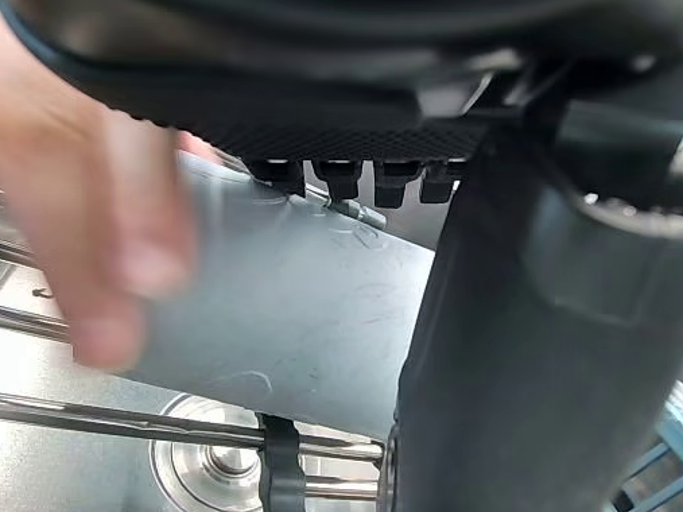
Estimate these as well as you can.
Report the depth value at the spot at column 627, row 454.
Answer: Roughly 5.1 cm
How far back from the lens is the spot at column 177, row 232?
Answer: Roughly 9.3 cm
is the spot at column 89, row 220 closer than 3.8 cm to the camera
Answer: Nope
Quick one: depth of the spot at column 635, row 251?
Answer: Roughly 4.0 cm
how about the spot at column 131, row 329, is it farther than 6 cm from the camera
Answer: Yep
